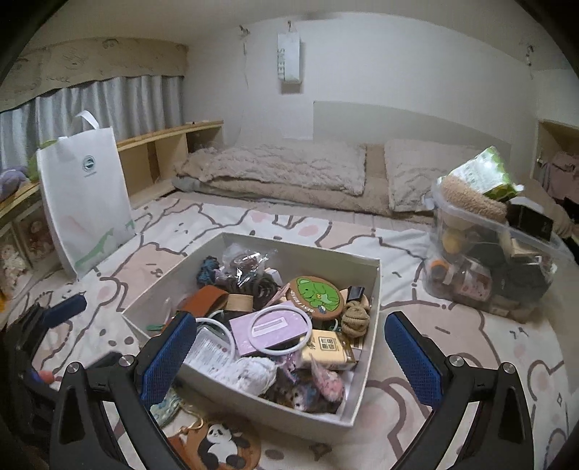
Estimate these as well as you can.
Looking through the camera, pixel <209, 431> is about 0.20 m away.
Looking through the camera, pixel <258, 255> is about 0.36 m away.
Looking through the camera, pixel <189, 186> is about 0.91 m away.
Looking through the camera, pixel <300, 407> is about 0.20 m away.
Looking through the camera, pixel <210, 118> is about 1.18 m away.
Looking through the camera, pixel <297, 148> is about 0.90 m away.
